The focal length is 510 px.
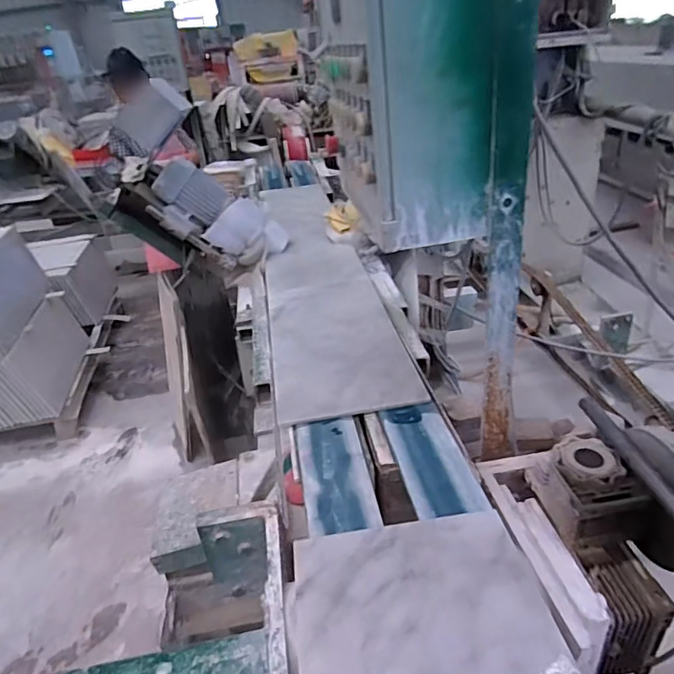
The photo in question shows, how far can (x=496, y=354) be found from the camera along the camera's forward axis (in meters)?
0.84

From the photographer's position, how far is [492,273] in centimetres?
76.8

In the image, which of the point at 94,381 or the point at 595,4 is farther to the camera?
the point at 94,381

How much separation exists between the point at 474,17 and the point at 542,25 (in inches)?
80.07

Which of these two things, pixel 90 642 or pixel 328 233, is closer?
pixel 90 642

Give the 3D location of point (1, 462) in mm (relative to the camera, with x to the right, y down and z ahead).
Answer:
(-1325, 495, 2028)

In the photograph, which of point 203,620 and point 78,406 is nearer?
point 203,620

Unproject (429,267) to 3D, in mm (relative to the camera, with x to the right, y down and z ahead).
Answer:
(209, -157, 1159)

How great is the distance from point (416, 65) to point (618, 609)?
76.7 cm

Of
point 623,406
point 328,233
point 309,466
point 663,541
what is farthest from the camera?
point 623,406

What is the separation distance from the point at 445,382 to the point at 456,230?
0.64 meters

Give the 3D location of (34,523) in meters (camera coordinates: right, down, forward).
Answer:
(-1.038, 0.640, 1.765)

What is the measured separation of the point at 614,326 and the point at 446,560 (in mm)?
1620

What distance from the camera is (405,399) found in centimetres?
102.6

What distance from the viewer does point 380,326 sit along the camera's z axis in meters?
1.28

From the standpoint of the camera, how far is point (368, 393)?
104.6cm

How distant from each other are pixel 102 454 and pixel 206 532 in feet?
4.62

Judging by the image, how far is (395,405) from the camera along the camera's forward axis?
3.336 ft

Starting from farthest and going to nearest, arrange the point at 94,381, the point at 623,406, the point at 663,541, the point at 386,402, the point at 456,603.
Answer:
the point at 94,381 → the point at 623,406 → the point at 386,402 → the point at 663,541 → the point at 456,603

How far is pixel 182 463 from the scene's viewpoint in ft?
6.57

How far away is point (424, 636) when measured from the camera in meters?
0.61

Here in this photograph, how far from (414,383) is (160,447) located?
138.8 centimetres

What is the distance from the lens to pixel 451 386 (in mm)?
1296
